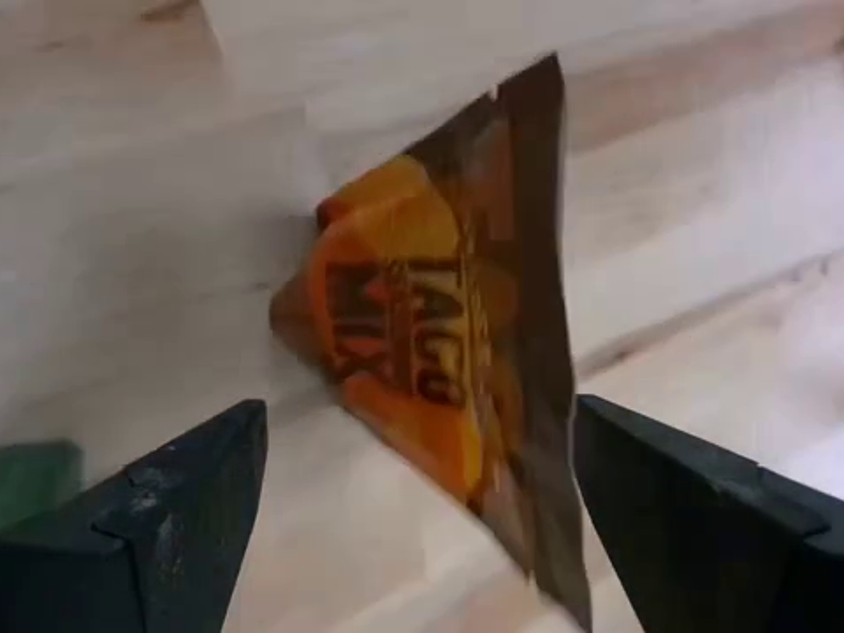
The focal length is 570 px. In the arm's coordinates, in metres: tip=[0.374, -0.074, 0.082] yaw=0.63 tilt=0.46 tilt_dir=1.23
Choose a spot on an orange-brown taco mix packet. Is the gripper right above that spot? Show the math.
Orange-brown taco mix packet: pixel (443, 363)
Where the gripper would land: (314, 370)
Error right in the image ≈ 0.008 m
Error up in the image ≈ 0.010 m
Image right, in the arm's axes = (cos(yaw), sin(yaw)) = (cos(0.63), sin(0.63)) = (0.808, 0.589)
Image up, in the arm's axes = (-sin(yaw), cos(yaw)) = (-0.589, 0.808)
Move = error right * image right + error up * image up = 0.008 * (0.808, 0.589) + 0.010 * (-0.589, 0.808) = (0.001, 0.013) m
New position = tip + move = (0.374, -0.074) + (0.001, 0.013) = (0.375, -0.061) m
Distance to move = sqrt(0.001^2 + 0.013^2) = 0.013 m
Lined up (within 0.02 m)? 0.013 < 0.02, so yes
